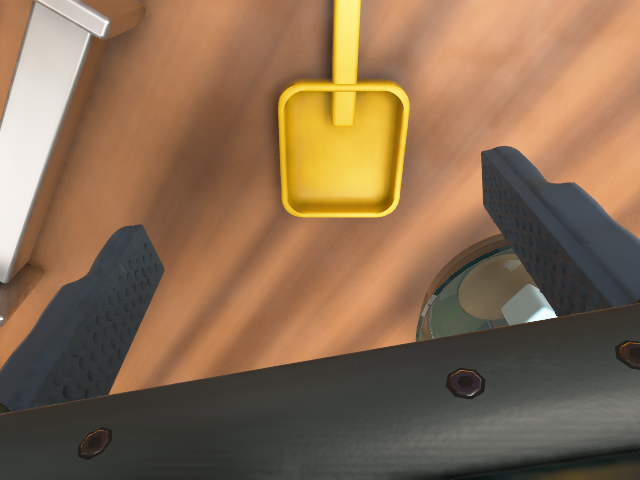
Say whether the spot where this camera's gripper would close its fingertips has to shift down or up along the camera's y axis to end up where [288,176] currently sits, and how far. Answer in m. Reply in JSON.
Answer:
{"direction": "up", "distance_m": 0.021}

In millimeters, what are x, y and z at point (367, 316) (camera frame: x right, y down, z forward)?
(28, 45, 271)

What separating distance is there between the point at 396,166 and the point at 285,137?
0.051m

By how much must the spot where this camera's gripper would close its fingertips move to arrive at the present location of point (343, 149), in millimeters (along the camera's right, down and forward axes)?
(14, -33, 59)

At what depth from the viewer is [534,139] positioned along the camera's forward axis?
21.4cm

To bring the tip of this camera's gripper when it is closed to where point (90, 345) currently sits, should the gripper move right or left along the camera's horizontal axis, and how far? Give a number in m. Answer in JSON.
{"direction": "left", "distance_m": 0.054}

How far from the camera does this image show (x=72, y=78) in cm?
17.5

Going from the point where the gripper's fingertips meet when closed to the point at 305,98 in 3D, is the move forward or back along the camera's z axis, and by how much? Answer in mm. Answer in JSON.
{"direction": "forward", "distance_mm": 47}

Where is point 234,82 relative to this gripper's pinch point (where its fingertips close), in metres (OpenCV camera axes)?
(-0.034, -0.059, 0.045)

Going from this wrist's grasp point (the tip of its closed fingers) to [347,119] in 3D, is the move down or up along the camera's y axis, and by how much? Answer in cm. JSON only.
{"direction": "up", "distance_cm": 4.2}

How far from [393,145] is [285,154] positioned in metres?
0.049

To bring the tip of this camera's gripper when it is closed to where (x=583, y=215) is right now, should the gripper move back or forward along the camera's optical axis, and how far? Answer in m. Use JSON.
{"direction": "back", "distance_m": 0.051}

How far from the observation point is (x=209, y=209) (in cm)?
23.1

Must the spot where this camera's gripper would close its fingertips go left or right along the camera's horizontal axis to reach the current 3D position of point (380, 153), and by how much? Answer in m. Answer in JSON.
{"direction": "right", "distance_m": 0.031}

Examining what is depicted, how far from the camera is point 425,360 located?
0.062m

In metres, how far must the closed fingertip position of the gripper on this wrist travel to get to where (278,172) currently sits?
0.074

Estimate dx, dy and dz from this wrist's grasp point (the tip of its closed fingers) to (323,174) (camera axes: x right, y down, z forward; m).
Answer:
(0.004, -0.023, 0.066)

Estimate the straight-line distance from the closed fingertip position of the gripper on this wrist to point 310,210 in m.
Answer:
0.067

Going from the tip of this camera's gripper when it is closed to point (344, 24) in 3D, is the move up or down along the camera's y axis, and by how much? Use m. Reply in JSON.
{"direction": "up", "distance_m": 0.073}

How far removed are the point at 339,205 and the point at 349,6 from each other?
87 millimetres
